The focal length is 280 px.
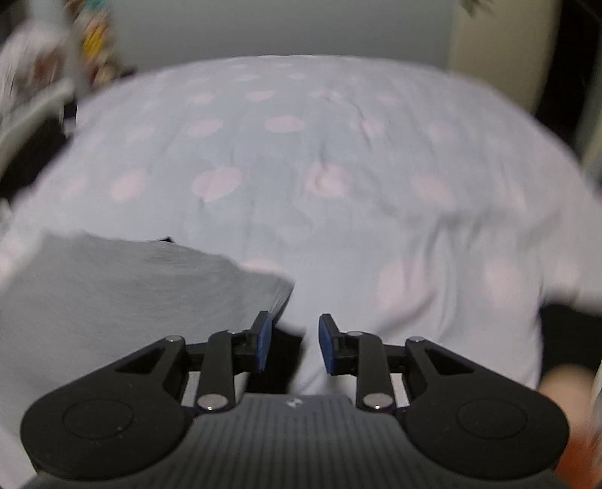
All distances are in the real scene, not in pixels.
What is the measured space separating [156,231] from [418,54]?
2.002 metres

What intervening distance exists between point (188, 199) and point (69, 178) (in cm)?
31.1

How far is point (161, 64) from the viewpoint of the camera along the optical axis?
60.79 inches

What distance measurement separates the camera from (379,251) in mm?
274

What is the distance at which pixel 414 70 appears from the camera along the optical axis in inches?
30.47

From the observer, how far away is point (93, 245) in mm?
276

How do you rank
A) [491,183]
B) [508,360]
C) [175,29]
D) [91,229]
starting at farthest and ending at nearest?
[175,29] > [491,183] > [91,229] > [508,360]

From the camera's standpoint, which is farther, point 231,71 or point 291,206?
point 231,71

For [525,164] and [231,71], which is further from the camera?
[231,71]

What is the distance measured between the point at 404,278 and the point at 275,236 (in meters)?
0.136

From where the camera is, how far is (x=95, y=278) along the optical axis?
0.745 ft

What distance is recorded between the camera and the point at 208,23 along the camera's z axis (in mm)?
1334

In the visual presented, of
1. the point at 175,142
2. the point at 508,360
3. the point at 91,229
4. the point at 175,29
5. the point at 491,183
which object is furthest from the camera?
the point at 175,29

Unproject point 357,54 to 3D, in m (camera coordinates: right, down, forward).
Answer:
(0.411, -1.298, 1.494)

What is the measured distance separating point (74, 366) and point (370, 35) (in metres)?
2.045

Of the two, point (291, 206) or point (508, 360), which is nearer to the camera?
point (508, 360)

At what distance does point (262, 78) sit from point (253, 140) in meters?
0.353

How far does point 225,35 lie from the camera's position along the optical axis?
4.630 ft

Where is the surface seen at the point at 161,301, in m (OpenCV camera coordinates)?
(-0.113, 0.043, 0.214)

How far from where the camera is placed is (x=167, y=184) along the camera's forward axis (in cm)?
35.1

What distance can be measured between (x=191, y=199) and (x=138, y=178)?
0.122 metres

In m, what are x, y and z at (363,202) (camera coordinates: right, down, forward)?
(0.080, -0.055, 0.318)

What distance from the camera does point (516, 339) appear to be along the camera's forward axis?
204 mm
